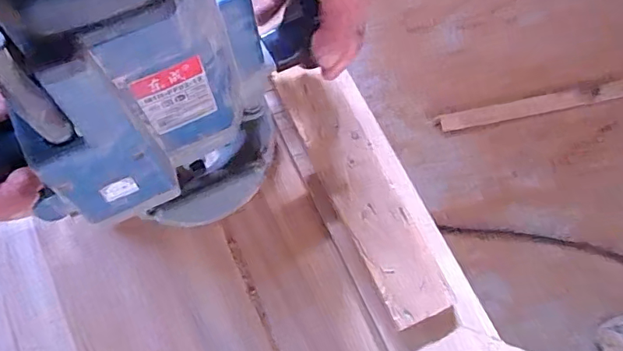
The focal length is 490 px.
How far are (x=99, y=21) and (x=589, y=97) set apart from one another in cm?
108.4

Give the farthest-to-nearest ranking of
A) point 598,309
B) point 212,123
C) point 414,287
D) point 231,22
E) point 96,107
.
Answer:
point 598,309, point 414,287, point 212,123, point 231,22, point 96,107

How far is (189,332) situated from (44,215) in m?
0.153

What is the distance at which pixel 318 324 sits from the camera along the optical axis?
0.399m

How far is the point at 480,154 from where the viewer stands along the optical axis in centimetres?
94.9

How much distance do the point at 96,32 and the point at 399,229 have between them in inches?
10.99

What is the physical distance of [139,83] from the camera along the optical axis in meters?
0.264

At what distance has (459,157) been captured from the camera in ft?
3.100

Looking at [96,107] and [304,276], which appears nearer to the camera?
[96,107]

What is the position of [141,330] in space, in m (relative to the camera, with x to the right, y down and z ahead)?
(-0.138, 0.126, 0.396)

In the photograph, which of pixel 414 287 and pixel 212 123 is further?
pixel 414 287

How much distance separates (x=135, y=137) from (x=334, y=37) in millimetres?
140

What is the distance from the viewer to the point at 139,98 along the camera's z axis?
0.900ft

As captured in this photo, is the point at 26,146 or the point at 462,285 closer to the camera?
the point at 26,146

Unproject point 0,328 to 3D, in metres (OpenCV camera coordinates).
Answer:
(-0.249, 0.122, 0.390)

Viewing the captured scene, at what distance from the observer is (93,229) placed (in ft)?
1.386

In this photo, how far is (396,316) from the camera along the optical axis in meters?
0.383

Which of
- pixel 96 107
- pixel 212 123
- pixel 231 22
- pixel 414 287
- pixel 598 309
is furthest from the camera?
pixel 598 309

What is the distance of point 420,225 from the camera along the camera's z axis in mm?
415

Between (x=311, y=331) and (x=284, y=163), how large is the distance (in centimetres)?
14.8

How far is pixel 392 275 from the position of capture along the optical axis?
39.3 cm

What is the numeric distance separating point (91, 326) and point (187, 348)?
0.262 feet

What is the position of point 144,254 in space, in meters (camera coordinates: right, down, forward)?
(-0.144, 0.068, 0.419)
